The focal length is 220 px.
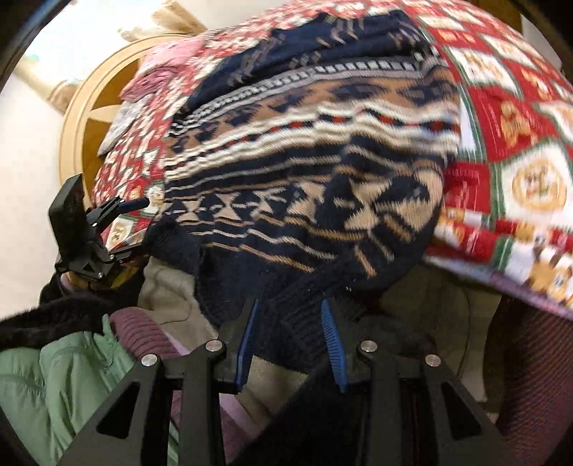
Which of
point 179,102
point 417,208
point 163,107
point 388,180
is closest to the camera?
point 417,208

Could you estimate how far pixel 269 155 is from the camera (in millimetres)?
242

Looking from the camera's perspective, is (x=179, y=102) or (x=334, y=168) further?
(x=179, y=102)

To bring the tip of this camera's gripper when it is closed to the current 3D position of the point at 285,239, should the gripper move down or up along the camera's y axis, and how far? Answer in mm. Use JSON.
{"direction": "up", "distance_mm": 43}

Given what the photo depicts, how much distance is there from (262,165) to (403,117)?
6.61 inches

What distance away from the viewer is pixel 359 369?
0.219 ft

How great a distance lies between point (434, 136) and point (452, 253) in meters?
0.108

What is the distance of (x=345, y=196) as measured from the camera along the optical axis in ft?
0.622

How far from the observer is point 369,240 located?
0.565 feet

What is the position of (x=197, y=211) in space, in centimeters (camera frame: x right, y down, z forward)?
(-13.9, -5.4, 31.5)

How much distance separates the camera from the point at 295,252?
19.5 cm

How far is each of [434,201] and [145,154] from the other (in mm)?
626

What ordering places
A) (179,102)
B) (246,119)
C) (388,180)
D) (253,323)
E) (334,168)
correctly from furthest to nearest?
(179,102) > (246,119) > (334,168) > (388,180) > (253,323)

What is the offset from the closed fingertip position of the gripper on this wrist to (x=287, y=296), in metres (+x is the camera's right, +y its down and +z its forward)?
(-0.003, 0.006, 0.056)

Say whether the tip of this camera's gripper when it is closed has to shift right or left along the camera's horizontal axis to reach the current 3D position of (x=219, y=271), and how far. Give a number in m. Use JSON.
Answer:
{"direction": "left", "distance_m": 0.075}

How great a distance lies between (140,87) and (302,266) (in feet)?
5.121

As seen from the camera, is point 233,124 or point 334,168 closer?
point 334,168

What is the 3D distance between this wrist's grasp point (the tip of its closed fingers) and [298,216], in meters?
0.101

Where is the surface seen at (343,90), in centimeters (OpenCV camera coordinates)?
(6.1, -17.8, 19.9)

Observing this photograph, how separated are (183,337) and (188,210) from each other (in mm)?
201

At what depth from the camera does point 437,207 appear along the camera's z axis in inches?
5.45

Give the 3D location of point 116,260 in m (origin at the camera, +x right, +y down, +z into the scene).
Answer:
(-0.220, 0.017, 0.220)

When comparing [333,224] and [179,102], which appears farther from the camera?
[179,102]

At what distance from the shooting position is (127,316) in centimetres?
19.0

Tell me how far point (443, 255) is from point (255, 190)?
8.73 inches

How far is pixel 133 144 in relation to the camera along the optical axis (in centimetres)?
59.6

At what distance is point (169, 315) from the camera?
0.797 ft
